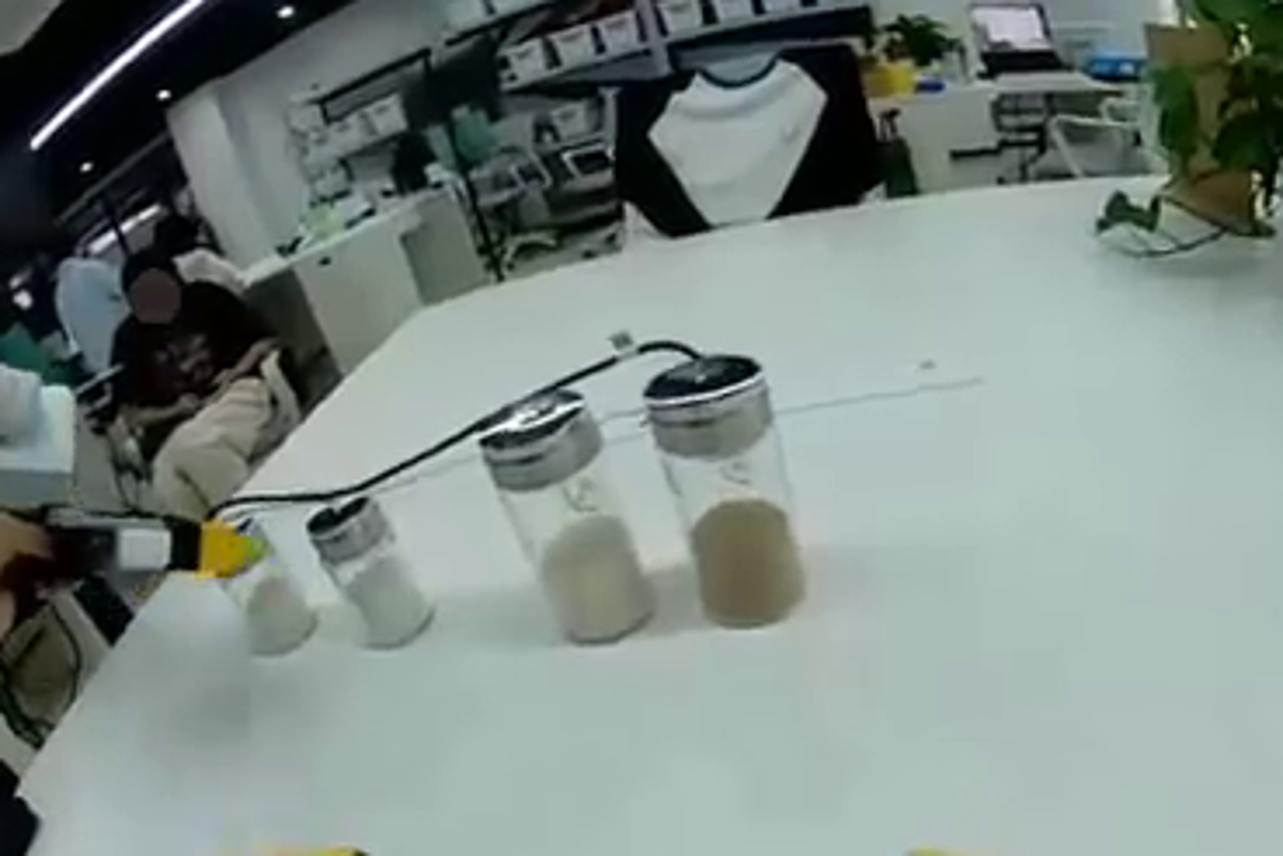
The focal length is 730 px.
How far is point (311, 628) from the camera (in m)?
0.471
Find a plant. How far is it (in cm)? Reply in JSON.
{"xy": [912, 40], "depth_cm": 239.4}
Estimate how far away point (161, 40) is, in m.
3.390
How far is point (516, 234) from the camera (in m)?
4.689
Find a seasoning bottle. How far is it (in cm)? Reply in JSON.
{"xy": [544, 447], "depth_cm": 32.1}
